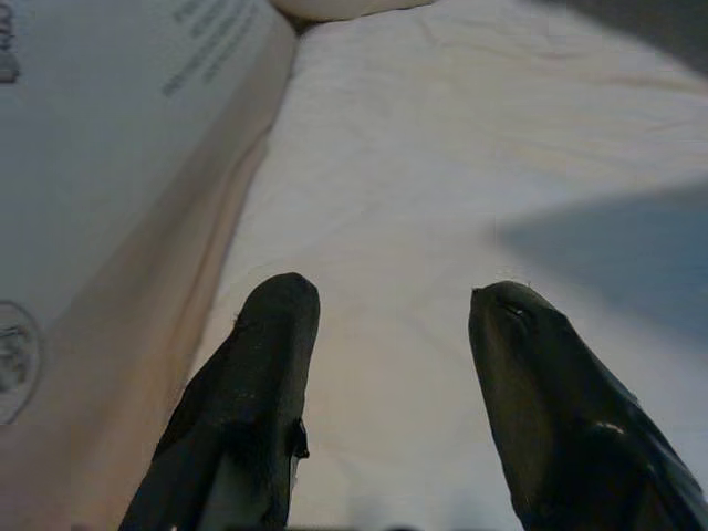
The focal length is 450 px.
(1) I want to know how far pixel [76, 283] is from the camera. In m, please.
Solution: 0.297
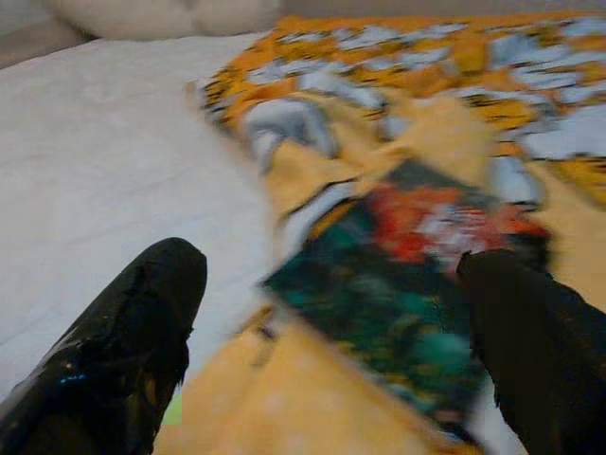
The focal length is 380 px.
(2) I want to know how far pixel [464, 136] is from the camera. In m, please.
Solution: 0.359
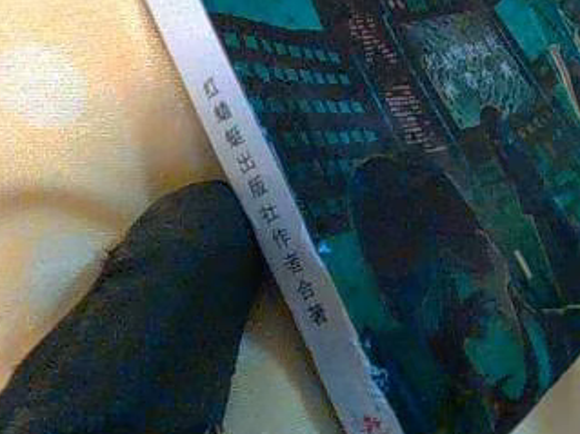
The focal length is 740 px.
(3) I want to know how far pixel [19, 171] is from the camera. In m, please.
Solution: 0.093
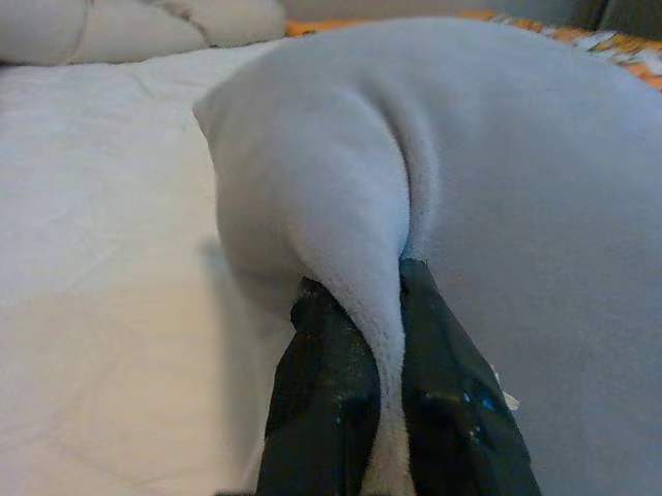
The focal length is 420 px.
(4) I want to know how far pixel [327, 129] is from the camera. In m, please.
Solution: 0.103
